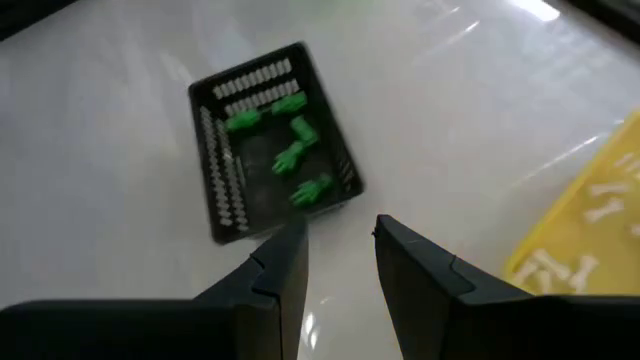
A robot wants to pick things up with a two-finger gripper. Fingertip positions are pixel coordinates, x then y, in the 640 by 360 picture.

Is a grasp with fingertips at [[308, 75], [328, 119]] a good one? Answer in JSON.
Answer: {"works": false, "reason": "too_narrow"}

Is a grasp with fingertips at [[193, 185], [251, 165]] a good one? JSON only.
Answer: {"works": true}

